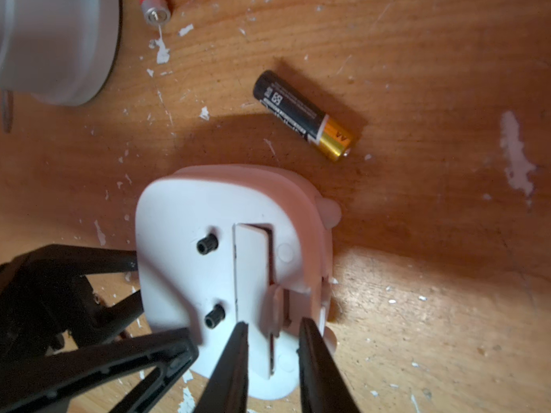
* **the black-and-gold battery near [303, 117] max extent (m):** 0.05
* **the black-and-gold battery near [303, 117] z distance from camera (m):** 0.11
